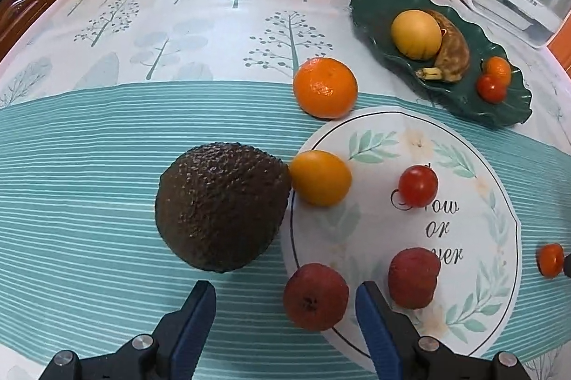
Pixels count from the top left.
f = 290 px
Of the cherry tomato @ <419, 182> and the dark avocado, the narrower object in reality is the cherry tomato.
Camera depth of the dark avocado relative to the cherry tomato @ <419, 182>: closer.
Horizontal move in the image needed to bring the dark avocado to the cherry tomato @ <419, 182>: right.
